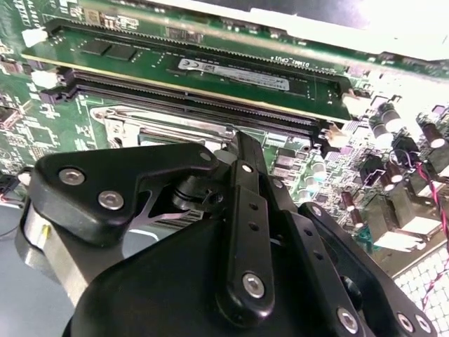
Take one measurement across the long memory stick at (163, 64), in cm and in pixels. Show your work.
Physical span ≈ 12.9 cm
Opposite edges: (45, 40), (341, 100)
Apparent span = √((341 - 45)² + (100 - 40)²) = 302 px
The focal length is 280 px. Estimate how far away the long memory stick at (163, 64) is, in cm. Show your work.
Depth = focal length · physical span / apparent span = 280 · 12.9 / 302 = 12.0 cm
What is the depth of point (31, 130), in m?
0.185
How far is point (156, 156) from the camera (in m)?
0.096
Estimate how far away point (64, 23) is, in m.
0.126
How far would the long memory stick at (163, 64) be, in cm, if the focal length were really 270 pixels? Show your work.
Depth = focal length · physical span / apparent span = 270 · 12.9 / 302 = 11.5 cm
